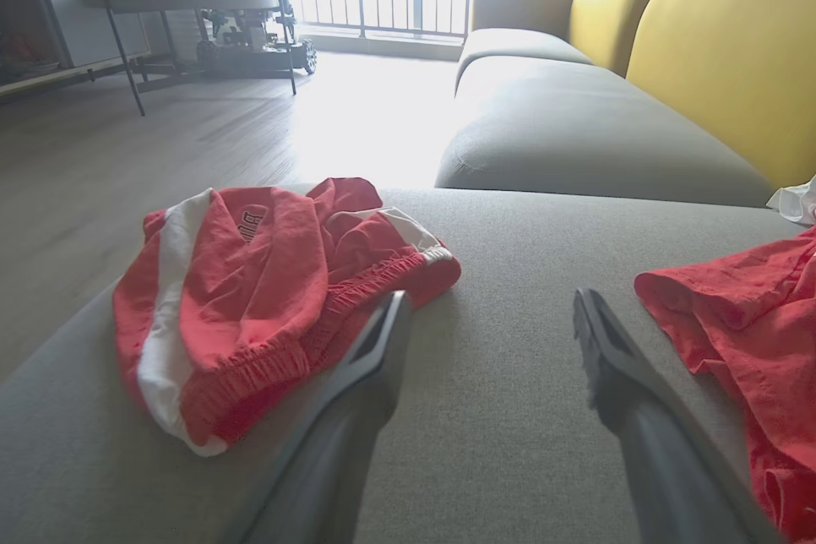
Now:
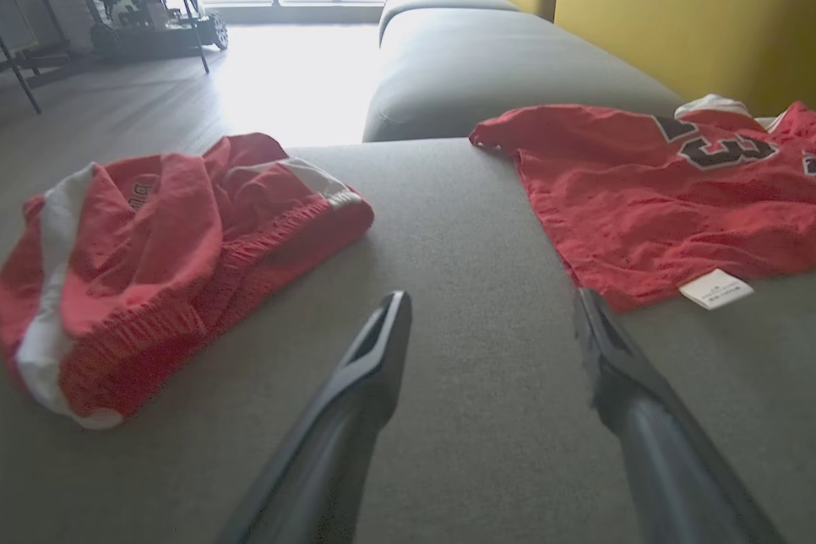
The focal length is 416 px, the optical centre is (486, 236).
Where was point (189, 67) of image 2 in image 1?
[279, 87]
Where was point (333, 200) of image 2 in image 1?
[426, 255]
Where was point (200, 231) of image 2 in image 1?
[309, 272]
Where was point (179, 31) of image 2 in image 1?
[274, 54]
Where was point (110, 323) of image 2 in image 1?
[235, 361]
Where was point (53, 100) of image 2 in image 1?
[156, 105]
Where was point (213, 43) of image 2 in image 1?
[302, 67]
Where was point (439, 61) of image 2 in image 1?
[516, 111]
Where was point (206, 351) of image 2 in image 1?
[303, 389]
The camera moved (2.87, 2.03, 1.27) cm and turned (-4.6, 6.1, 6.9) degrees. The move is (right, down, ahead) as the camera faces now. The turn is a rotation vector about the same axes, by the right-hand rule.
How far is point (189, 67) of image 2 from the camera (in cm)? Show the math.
Match in image 1: (279, 87)
Lens distortion: too large to triangulate
Depth by eye ≈ 207.2 cm
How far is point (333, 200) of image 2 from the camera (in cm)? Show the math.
Match in image 1: (426, 255)
Lens distortion: small
With the camera's turn undone = (426, 255) rotated by (4.6, -6.1, -6.9) degrees = (381, 232)
Disparity in x = 381 - 333 = 48 px
Pixels from centre = 381 - 486 = -105 px
Depth = (focal length · move right - pixels from centre · move ahead) / disparity = (416 · 2.87 - (-105) · 1.27) / 48 = (1193.92 - (-133.35)) / 48 = 1327.27 / 48 = 27.7 cm
